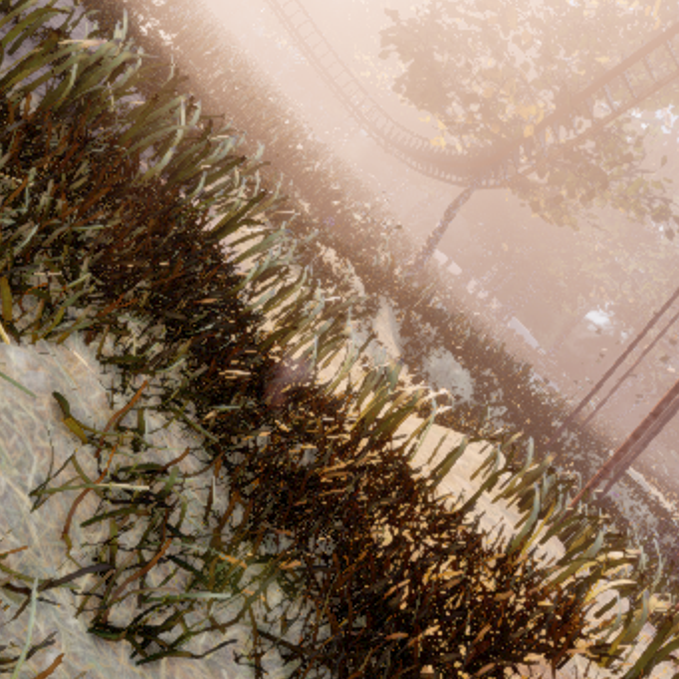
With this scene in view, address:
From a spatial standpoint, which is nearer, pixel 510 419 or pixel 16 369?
pixel 16 369

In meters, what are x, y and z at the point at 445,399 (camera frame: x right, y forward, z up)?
(2.93, 18.34, -1.49)

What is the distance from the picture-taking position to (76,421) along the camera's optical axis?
10.3 ft

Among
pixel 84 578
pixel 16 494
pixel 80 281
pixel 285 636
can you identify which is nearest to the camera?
pixel 16 494

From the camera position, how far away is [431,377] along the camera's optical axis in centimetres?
1814

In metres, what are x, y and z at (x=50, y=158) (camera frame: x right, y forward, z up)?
(-1.85, 3.92, 1.18)

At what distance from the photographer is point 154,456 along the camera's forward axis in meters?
3.75

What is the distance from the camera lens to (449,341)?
19858 mm

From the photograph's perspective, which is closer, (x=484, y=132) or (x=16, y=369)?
(x=16, y=369)

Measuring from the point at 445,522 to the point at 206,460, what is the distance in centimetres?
278

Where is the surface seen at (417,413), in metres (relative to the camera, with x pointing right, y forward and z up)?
(1.76, 15.04, -1.54)

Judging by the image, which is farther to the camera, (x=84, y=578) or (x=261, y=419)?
(x=261, y=419)

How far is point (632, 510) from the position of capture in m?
24.8

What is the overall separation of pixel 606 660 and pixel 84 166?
19.4 ft

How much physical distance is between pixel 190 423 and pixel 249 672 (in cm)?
143

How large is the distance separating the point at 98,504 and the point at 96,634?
0.70 m

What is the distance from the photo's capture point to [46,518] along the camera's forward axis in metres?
2.78

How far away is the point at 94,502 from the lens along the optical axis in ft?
10.4

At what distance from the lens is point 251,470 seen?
200 inches

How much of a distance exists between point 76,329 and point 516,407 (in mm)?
19503

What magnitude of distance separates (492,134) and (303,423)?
90.8 ft

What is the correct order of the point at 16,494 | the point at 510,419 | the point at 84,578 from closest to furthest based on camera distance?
the point at 16,494
the point at 84,578
the point at 510,419

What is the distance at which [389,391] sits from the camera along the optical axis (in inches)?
258
